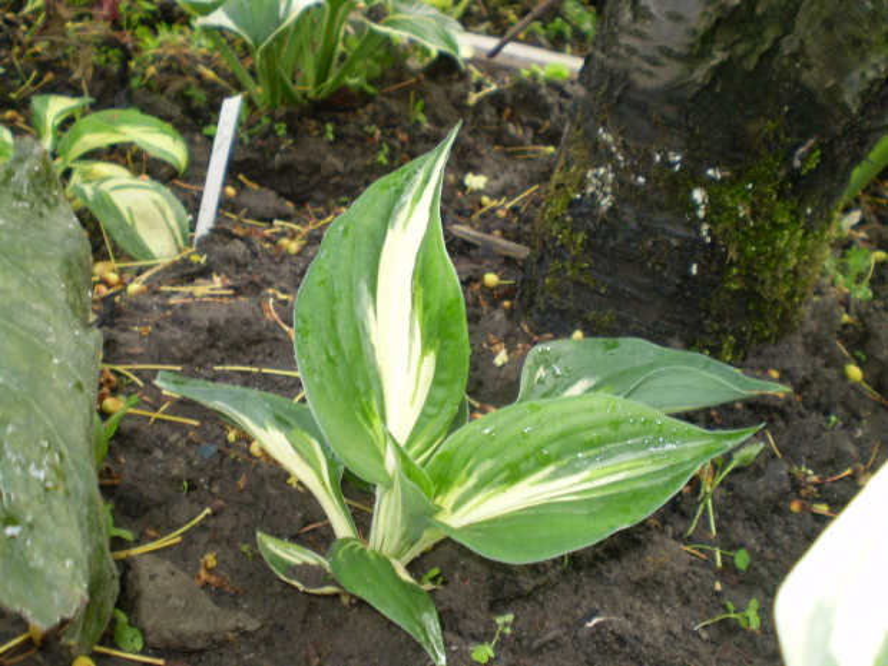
The breadth of the large green leaf at pixel (384, 324) is about 2.7 inches.
The small weed at pixel (713, 483) lies at a distance from the plastic plant stake at pixel (218, 165) of about 12.2 inches.
